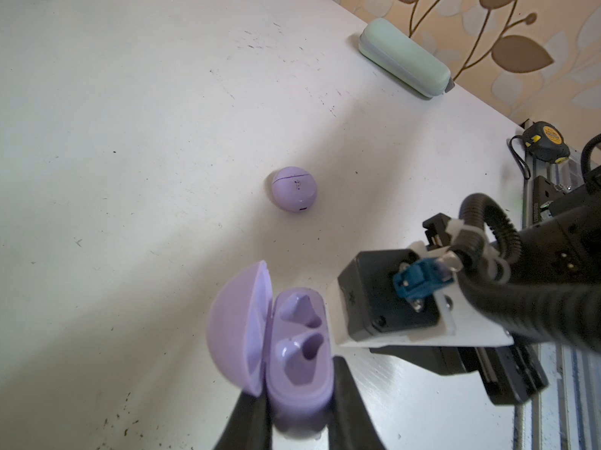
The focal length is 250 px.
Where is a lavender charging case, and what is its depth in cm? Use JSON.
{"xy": [267, 341], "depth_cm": 8.5}
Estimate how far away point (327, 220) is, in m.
0.280
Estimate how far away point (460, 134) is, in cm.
45.3
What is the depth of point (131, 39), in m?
0.331
